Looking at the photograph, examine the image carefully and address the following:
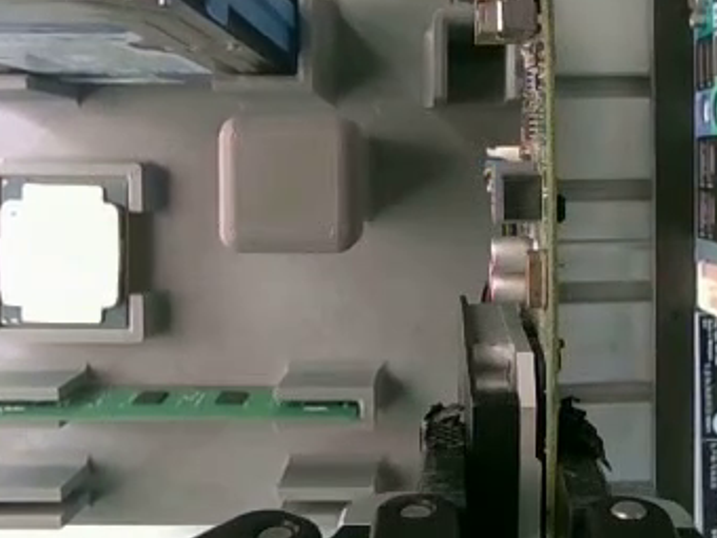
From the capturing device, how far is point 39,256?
12.26 inches

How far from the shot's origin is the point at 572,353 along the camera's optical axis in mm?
319

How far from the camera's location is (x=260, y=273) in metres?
0.322

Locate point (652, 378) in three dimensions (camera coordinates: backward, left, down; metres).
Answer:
(-0.314, -0.114, 0.043)

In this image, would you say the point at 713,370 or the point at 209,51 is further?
the point at 713,370

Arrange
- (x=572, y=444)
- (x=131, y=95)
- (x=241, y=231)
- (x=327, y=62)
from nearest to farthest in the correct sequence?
1. (x=572, y=444)
2. (x=241, y=231)
3. (x=327, y=62)
4. (x=131, y=95)

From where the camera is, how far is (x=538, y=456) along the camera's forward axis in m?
0.136

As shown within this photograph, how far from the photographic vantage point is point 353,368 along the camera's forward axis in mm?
323

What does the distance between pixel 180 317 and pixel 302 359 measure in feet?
0.159

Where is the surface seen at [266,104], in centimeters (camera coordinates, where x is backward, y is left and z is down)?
(-31.0, 3.3, -6.1)

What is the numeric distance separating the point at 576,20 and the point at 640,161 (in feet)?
0.195

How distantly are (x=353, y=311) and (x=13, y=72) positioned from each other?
0.142m

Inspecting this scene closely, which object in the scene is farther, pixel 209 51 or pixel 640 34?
pixel 640 34

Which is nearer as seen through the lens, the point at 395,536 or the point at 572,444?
the point at 395,536

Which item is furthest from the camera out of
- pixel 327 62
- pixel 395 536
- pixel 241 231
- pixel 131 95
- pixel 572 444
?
pixel 131 95

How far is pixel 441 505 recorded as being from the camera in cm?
11.1

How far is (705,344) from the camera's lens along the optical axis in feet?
0.974

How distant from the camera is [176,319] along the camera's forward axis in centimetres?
32.7

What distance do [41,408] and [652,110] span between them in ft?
0.794

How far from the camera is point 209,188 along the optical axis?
1.047ft

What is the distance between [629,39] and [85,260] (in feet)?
0.711

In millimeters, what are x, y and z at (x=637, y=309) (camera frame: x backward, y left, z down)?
(-313, -108, 16)

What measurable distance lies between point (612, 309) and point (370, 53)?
0.442 feet
